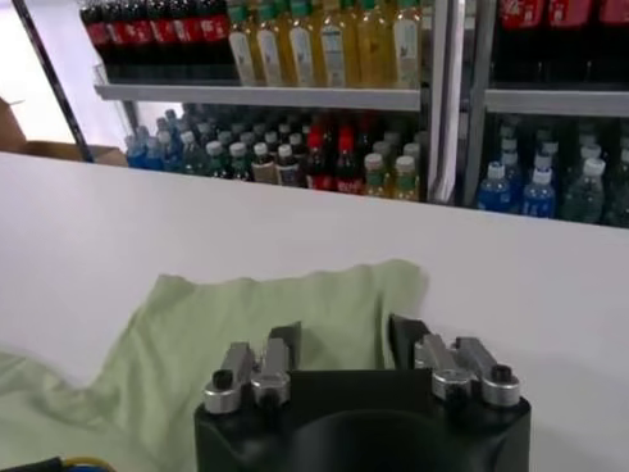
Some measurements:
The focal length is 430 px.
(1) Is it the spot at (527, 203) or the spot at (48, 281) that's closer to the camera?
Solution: the spot at (48, 281)
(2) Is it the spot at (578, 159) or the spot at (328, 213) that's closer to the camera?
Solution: the spot at (328, 213)
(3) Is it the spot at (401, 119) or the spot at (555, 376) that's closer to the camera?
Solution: the spot at (555, 376)
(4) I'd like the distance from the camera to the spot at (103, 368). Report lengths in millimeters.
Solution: ~233 mm
